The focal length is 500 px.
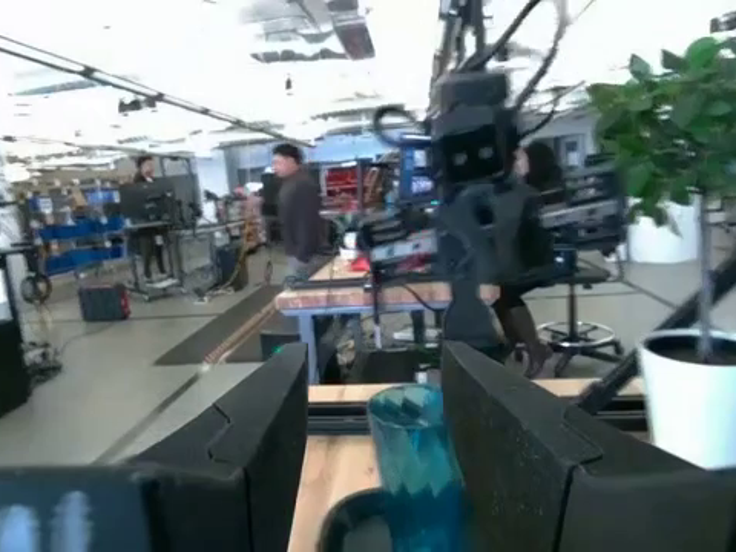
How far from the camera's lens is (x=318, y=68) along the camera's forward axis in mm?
5152

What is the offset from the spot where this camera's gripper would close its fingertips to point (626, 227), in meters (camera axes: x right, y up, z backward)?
(0.176, 0.054, -0.246)

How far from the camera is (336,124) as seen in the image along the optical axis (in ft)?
17.377

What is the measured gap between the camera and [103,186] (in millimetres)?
5109

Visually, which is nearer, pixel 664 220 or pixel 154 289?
pixel 664 220

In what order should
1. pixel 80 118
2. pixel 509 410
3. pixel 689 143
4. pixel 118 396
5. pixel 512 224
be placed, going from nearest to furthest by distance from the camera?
pixel 509 410, pixel 512 224, pixel 689 143, pixel 118 396, pixel 80 118

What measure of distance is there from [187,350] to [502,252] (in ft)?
12.706

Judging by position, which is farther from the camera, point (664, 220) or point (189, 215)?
point (189, 215)

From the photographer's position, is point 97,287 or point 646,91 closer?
point 646,91

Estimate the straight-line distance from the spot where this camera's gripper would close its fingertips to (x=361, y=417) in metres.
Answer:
0.667

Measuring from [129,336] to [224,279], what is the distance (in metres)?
1.301

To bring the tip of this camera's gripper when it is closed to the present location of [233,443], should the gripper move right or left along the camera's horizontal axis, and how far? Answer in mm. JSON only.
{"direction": "left", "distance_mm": 20}

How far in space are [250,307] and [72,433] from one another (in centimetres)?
241.9

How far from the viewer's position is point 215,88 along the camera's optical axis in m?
5.186

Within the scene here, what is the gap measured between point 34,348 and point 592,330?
13.741ft

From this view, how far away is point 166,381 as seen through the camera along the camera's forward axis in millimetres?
3254

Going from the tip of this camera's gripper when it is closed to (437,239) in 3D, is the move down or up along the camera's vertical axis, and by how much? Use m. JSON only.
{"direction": "up", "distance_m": 0.046}

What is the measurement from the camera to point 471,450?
89mm

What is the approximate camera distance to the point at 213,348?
12.517ft

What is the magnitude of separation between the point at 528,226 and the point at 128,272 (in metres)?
5.772

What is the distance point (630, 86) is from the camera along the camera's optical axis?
0.537 m

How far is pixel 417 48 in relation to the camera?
484.6 cm

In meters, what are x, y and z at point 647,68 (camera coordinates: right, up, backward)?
(0.291, 0.216, -0.534)

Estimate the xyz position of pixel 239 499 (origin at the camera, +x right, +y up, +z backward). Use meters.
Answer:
(-0.014, -0.024, -0.051)

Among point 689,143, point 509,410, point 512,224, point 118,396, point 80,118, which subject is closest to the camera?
point 509,410

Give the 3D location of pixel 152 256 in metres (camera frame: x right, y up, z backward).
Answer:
(-2.428, 0.215, -5.444)

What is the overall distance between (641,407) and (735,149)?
0.361 meters
